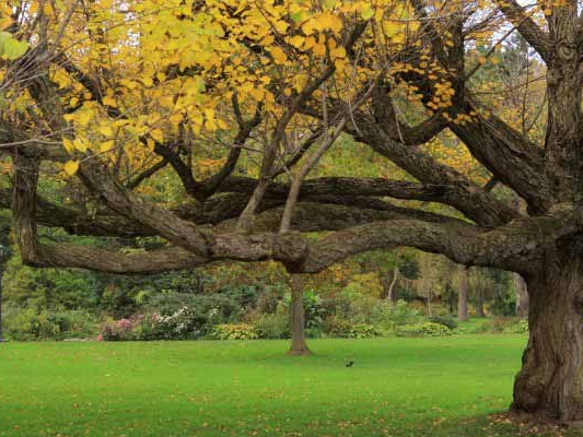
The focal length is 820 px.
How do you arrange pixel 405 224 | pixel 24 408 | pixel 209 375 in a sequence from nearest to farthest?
pixel 405 224 < pixel 24 408 < pixel 209 375

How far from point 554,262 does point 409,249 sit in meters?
10.7

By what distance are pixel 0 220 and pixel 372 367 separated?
60.9 feet

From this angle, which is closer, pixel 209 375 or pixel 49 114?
pixel 49 114

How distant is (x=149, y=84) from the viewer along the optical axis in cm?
714

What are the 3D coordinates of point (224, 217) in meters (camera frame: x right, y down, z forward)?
(-0.85, -0.01, 10.44)

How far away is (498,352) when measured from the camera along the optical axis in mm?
24592

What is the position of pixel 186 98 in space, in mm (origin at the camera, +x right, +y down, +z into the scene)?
(-851, -971, 6601)

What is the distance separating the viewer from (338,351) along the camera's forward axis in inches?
958

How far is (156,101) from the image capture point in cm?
730

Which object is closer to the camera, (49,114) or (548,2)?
(49,114)

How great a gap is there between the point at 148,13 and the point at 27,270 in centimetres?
3024

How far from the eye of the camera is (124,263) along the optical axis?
7855 millimetres

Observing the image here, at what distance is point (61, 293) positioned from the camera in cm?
3552

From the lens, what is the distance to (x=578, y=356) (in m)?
10.1

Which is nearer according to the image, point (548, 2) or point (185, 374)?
point (548, 2)

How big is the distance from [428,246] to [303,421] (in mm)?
3997

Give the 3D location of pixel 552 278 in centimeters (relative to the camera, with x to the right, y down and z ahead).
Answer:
(322, 73, 1027)

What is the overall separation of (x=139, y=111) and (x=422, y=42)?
365 centimetres

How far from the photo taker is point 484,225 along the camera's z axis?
10542 millimetres

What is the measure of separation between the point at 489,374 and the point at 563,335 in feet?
29.9

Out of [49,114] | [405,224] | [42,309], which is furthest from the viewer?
[42,309]

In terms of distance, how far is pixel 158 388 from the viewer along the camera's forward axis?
1554 centimetres
